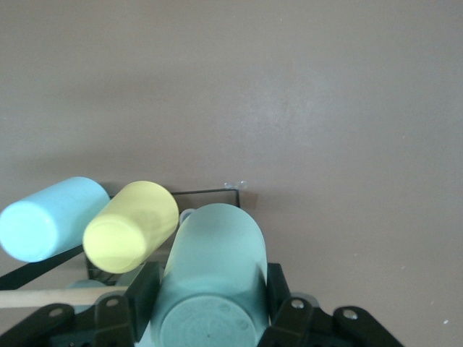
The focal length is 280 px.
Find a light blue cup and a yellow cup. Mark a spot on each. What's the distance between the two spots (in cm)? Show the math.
Light blue cup: pixel (44, 224), depth ≈ 24.6 cm
Yellow cup: pixel (139, 220), depth ≈ 25.3 cm
Gap across the image ≈ 8.2 cm
Depth gap = 25.3 - 24.6 = 0.7 cm
Straight-line distance = √(gap across the image² + depth gap²) = √(8.2² + 0.7²) = 8.2 cm
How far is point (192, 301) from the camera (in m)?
0.117
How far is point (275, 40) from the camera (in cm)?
37.6
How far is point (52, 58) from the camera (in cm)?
39.2
